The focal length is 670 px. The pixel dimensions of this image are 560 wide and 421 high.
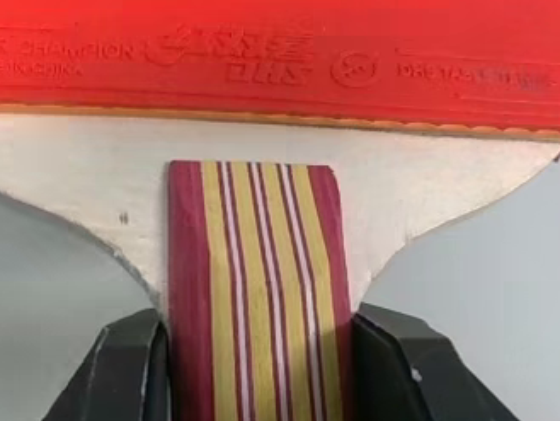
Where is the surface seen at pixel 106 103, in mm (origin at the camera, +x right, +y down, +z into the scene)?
(-27, -17, 102)

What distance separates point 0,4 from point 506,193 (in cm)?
8.7

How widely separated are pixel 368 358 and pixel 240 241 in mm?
22

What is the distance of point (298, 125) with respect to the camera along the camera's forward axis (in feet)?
0.360

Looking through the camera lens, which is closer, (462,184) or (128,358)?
(128,358)

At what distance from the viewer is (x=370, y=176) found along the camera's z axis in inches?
4.35

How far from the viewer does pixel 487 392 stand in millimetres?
73

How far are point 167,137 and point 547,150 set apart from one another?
6.5 cm

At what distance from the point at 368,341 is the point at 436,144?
0.044 meters

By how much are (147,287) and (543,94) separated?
0.253 feet

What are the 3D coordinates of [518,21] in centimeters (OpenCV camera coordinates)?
(4.0, -3.2, 12.6)

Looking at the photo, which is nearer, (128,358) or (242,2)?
(128,358)

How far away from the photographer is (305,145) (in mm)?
109

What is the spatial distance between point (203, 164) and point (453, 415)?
50 millimetres

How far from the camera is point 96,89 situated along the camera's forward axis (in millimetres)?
102

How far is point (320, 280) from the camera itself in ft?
0.299

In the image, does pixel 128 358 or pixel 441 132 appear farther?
pixel 441 132

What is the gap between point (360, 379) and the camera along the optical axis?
87mm

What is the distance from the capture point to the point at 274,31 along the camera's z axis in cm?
11.2

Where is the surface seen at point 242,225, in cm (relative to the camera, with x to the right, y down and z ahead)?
(-0.5, 0.2, 9.3)

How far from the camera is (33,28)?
0.101m
